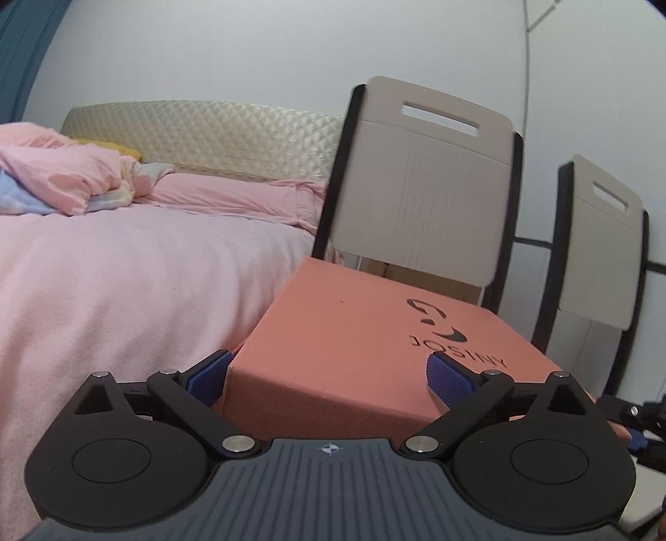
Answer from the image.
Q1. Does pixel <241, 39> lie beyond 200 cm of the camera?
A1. no

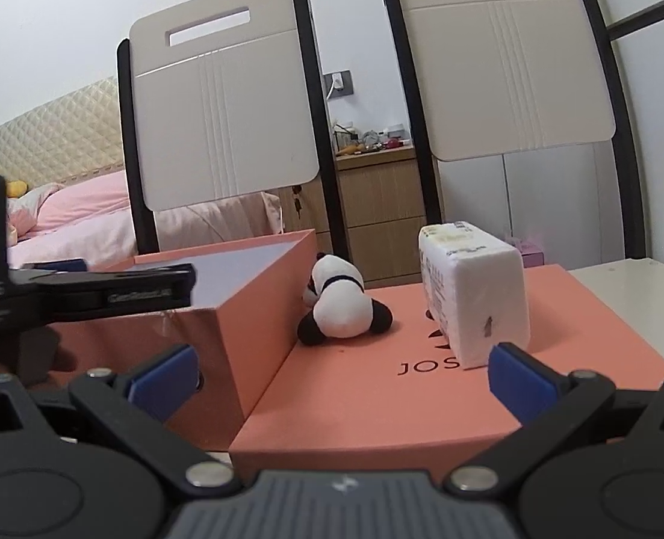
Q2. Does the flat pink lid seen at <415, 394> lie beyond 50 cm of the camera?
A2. no

